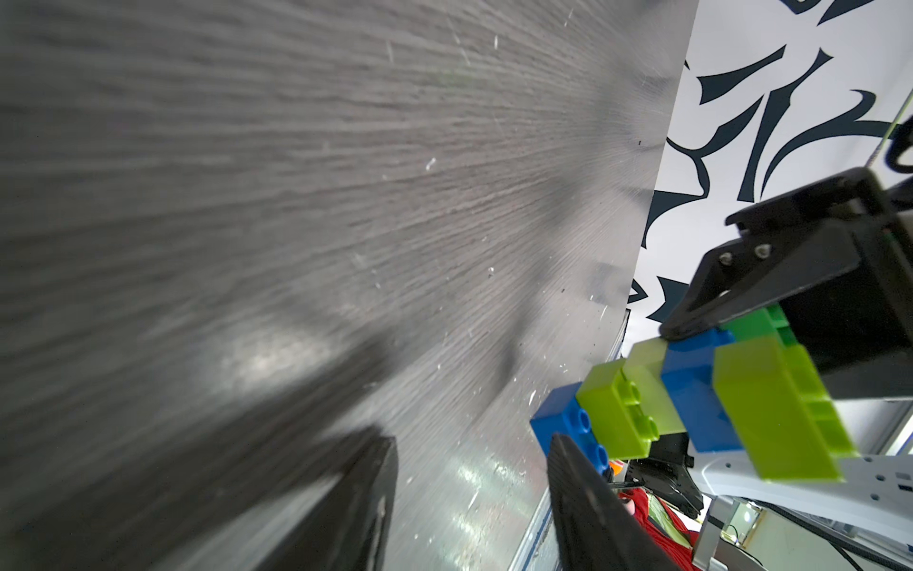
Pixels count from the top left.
[INFO] the blue brick at (697,395) left/right from fingers: 0.09 meters to the right
